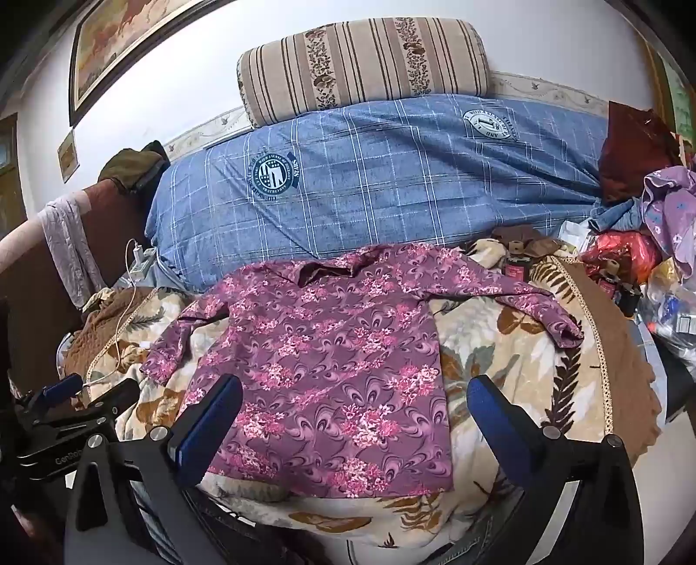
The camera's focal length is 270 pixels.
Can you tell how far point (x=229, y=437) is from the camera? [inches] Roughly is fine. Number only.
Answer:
12
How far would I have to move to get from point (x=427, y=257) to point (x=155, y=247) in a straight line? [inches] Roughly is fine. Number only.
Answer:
37
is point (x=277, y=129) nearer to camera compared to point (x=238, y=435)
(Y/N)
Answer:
N
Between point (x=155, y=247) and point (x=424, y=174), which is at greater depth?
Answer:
point (x=155, y=247)
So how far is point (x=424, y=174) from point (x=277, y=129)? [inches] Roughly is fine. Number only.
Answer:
17
